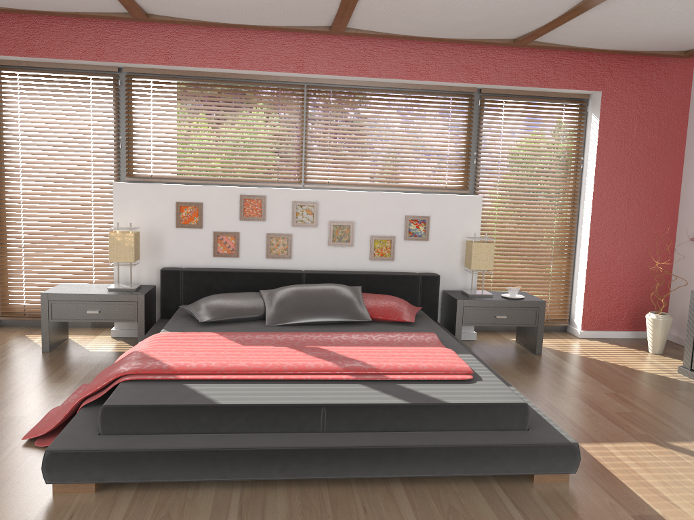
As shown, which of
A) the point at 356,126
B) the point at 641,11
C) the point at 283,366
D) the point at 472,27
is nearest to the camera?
the point at 283,366

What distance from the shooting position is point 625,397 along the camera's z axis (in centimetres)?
375

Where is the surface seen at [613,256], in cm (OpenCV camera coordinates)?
(230, -3, 520)

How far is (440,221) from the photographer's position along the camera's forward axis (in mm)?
4881

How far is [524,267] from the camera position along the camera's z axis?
5296 millimetres

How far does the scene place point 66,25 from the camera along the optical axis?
447cm

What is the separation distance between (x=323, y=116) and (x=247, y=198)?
0.98m

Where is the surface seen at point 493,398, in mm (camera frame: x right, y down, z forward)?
(665, 628, 2725)

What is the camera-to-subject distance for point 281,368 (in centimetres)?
291

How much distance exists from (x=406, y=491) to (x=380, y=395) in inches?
16.8

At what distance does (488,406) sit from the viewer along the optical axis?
2.66 meters

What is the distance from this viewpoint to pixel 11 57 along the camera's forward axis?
4514mm

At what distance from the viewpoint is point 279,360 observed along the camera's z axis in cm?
300

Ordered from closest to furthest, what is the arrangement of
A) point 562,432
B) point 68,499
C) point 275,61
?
point 68,499 → point 562,432 → point 275,61

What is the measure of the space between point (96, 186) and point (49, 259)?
0.70 metres

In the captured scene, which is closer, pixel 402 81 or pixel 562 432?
pixel 562 432

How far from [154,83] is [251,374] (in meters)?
2.91

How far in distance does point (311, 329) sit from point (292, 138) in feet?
5.90

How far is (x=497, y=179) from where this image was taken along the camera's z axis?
17.0 feet

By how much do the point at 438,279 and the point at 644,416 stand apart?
1.80 m

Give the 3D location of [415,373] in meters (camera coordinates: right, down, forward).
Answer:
(0.34, 0.56, 2.96)

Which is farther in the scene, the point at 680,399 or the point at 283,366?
the point at 680,399
